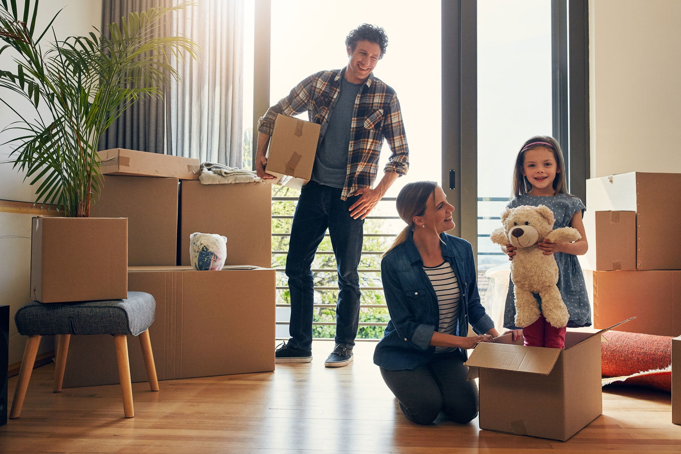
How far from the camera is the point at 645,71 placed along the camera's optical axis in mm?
2646

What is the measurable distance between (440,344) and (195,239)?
113cm

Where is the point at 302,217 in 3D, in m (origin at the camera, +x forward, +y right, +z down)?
(2.33, -0.18, -0.04)

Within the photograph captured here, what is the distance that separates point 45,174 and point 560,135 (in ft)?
8.98

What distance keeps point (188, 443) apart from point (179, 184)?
4.61ft

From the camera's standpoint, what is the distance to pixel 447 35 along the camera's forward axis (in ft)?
9.13

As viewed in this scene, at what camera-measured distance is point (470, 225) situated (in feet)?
9.00

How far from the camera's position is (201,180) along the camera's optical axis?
92.8 inches

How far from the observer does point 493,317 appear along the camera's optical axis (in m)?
2.49

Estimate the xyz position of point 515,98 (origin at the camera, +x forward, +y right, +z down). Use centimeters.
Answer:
(280, 99, -73)

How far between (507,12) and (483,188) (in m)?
1.01

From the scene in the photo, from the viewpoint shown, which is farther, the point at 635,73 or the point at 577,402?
the point at 635,73

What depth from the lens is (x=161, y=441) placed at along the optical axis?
1.39 m

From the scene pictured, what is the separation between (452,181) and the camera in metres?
2.76

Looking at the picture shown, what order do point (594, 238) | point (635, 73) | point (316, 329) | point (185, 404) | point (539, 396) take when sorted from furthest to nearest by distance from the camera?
point (316, 329)
point (635, 73)
point (594, 238)
point (185, 404)
point (539, 396)

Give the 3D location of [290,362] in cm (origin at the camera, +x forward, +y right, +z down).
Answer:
(234, -24, 64)

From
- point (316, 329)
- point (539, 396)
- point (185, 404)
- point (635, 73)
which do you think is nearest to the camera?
point (539, 396)

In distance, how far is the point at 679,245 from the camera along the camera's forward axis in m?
2.22

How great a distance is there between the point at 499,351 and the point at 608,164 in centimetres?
174

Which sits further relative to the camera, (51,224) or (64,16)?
(64,16)

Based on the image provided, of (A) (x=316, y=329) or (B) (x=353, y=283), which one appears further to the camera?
(A) (x=316, y=329)

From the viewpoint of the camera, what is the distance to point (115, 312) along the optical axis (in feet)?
5.17

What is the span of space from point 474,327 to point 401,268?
1.11 ft
